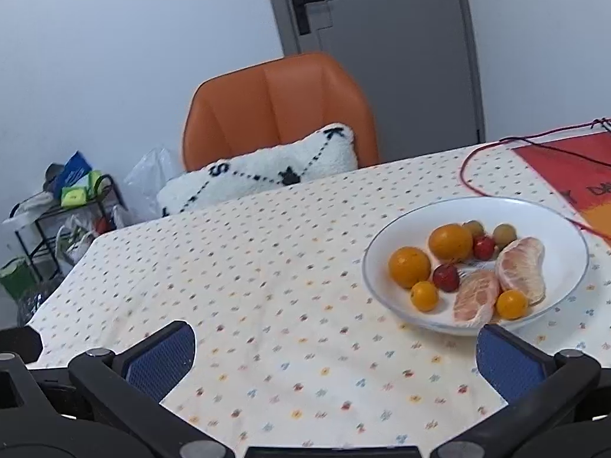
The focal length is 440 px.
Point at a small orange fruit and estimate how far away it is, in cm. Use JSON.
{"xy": [410, 266], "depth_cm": 39.0}
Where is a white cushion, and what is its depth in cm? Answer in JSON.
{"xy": [325, 151], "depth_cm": 101.5}
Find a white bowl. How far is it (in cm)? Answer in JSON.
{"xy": [564, 247], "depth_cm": 37.1}
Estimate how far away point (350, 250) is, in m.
0.497
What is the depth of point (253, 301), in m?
0.448
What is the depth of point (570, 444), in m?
0.053
